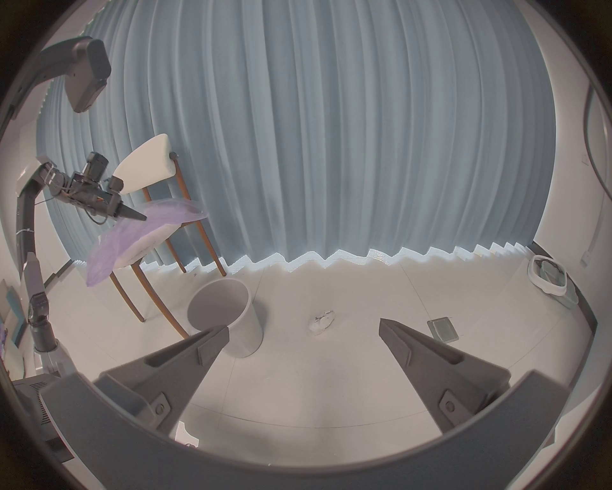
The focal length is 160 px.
What's the depth to the point at 261,166?
A) 39.1 cm B) 74.3 cm
-> B)
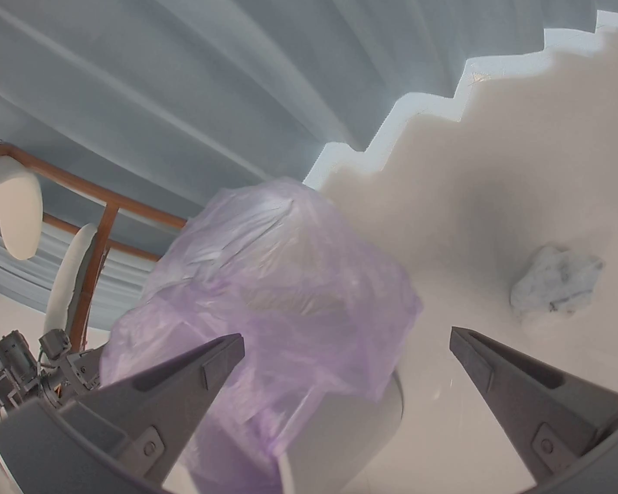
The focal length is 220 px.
What's the depth to the point at 369,105?
A) 19.3 cm B) 39.5 cm
-> B)
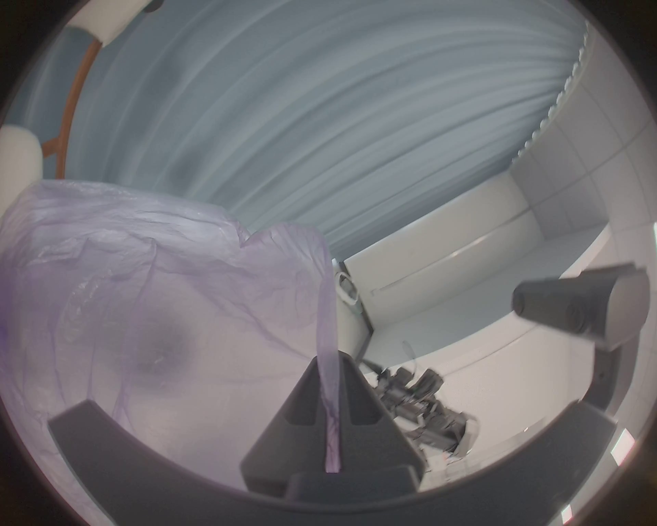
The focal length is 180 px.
What's the depth to the point at 363,338?
A) 330.2 cm B) 205.0 cm
-> B)
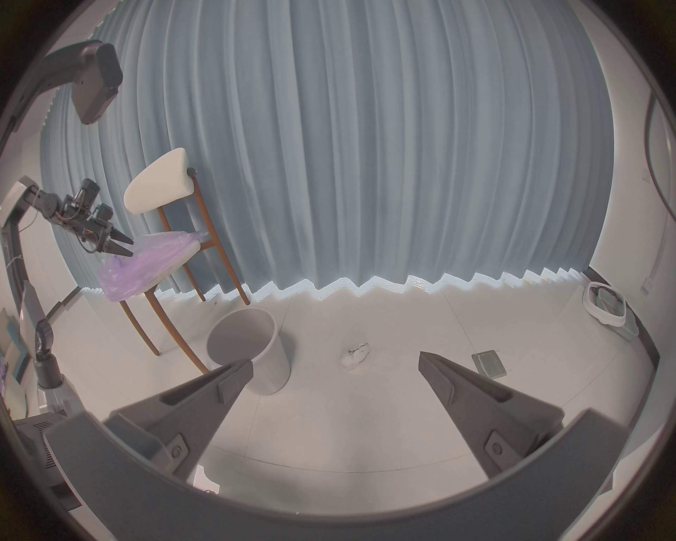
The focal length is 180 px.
What's the depth to the point at 205,219?
A) 34.2 cm B) 65.1 cm
-> B)
